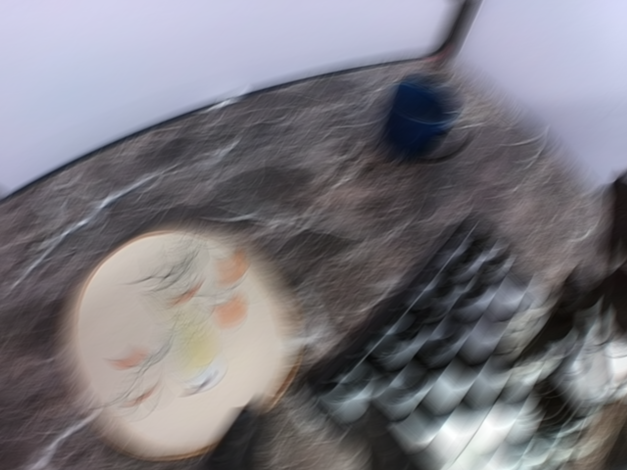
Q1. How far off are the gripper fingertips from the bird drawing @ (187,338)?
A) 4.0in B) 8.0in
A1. B) 8.0in

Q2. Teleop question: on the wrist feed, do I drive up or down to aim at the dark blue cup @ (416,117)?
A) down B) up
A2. B) up

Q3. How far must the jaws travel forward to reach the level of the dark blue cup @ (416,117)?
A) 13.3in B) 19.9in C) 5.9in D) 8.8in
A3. A) 13.3in

